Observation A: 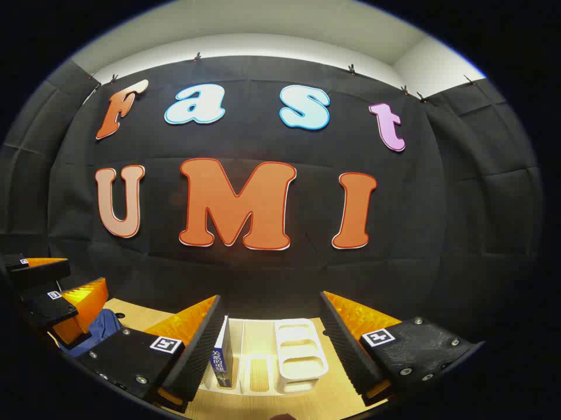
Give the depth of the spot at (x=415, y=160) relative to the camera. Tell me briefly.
Roughly 64.2 cm from the viewpoint.
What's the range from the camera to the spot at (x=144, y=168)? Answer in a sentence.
It's about 50.6 cm away.
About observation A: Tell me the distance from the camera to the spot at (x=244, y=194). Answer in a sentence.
That's 54.8 cm.
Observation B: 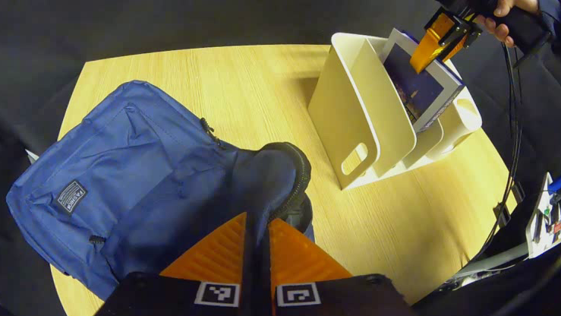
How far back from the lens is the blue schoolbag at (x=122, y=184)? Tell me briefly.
26.7 cm or so.
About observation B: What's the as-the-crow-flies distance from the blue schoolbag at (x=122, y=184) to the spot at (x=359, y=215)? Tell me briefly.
Estimated: 38.3 cm.
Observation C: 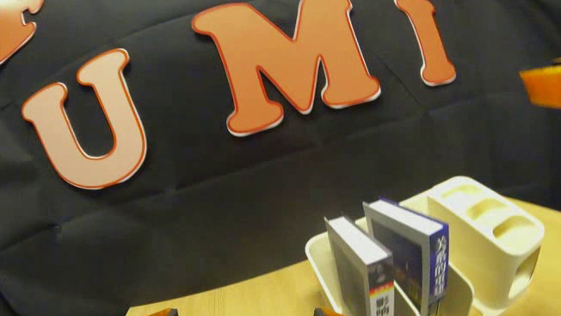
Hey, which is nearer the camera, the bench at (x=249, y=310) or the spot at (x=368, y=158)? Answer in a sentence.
It looks like the bench at (x=249, y=310) is nearer.
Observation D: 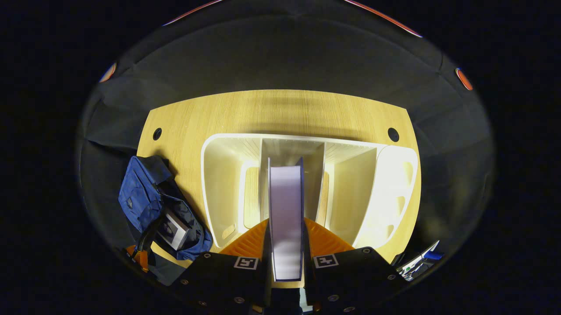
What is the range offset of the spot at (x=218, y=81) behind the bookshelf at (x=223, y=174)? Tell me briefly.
5.0 cm farther.
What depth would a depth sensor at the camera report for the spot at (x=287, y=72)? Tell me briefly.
Estimated at 27.6 cm.
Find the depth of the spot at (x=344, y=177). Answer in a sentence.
Its depth is about 28.8 cm.
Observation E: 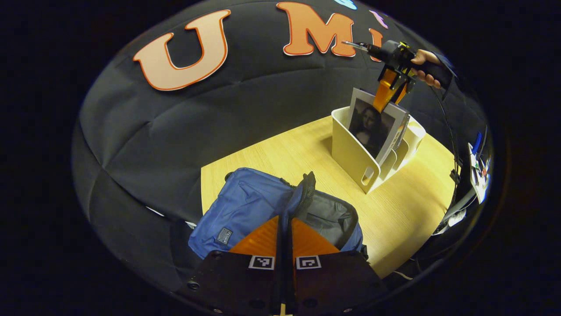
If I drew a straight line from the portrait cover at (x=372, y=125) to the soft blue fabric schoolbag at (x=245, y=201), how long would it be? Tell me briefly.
roughly 39.2 cm
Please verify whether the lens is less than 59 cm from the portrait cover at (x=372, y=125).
yes
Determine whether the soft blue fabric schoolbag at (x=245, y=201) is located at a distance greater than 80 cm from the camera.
no
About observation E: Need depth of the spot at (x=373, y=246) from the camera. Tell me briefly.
About 24.9 cm from the camera.
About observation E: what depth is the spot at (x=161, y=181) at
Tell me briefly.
44.0 cm from the camera.
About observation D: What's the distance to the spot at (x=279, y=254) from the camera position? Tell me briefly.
10.2 cm, roughly.
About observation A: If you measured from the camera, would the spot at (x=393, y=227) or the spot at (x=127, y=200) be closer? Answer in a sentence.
The spot at (x=127, y=200) is closer.
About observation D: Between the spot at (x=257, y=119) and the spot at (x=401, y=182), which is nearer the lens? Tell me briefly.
The spot at (x=401, y=182), I think.
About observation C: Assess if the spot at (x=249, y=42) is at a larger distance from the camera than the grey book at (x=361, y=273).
yes
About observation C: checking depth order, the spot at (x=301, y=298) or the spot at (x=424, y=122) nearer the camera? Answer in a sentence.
The spot at (x=301, y=298) is in front.
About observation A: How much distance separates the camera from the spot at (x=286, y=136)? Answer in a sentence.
Its depth is about 57.0 cm.
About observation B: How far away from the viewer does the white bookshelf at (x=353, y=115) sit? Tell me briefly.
About 36.8 cm from the camera.
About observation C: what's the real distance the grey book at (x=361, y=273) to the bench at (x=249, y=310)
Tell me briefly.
approx 38.9 cm
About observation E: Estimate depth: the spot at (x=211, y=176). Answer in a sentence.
Its depth is about 54.8 cm.
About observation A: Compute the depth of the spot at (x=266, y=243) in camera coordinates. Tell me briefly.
Looks like 57.5 cm.
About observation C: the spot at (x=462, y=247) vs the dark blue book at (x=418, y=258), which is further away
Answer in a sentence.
The spot at (x=462, y=247) is further.
